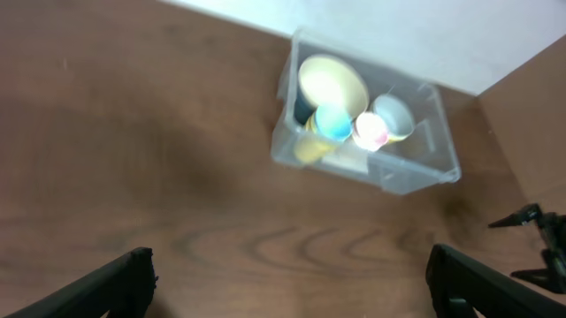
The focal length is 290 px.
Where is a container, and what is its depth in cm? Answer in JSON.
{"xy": [390, 166], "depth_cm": 55.1}
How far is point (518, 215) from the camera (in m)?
0.499
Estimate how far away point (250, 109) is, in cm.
61.6
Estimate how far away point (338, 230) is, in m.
0.565
